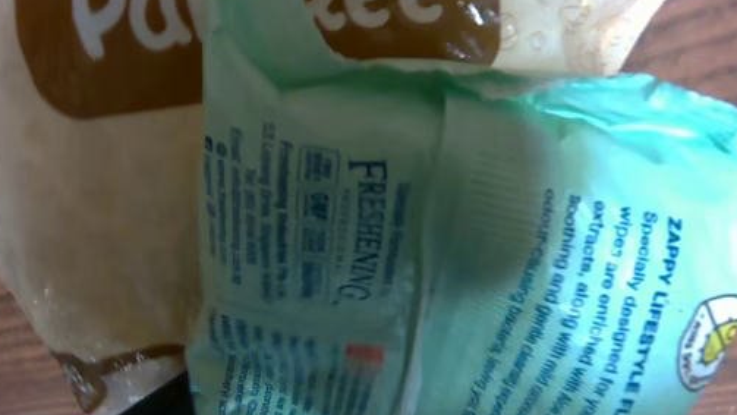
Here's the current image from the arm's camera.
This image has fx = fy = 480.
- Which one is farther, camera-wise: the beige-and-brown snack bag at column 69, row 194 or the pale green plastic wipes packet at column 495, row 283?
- The beige-and-brown snack bag
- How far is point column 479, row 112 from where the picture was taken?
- 6.8 centimeters
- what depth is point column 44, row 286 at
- 10.9 centimeters
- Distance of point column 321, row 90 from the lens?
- 7.4 centimeters
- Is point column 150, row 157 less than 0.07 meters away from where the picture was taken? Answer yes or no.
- No
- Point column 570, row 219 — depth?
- 6.0 centimeters
